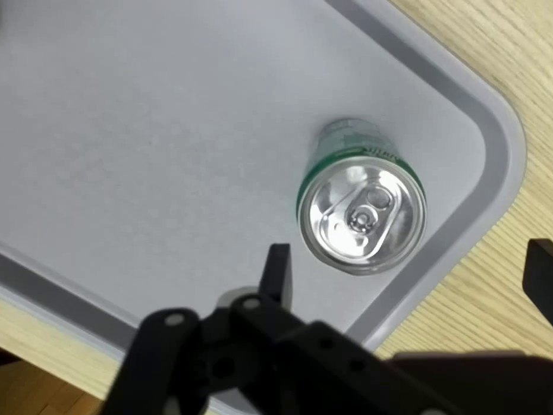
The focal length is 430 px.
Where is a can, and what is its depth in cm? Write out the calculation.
Pixel: (361, 198)
Endpoints: (304, 177), (425, 222)
Size in the image = √((425 - 304)² + (222 - 177)²) = 129 px
Real size ≈ 5.4 cm
Depth = focal length · real size / size in the image = 430 · 5.4 / 129 = 18.0 cm
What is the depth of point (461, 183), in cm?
28.5
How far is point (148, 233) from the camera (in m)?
0.300
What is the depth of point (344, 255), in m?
0.189
